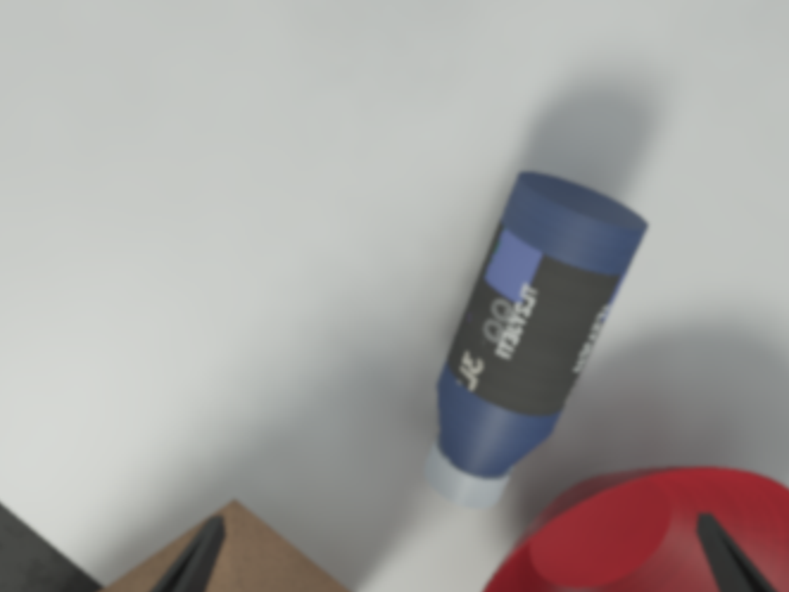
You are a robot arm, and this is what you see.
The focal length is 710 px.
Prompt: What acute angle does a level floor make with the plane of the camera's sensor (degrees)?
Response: 29 deg.

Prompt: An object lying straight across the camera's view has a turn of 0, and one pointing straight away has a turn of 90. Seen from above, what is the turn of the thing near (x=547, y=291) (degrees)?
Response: 73 deg.

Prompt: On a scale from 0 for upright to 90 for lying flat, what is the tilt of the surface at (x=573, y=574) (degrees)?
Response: 89 deg.

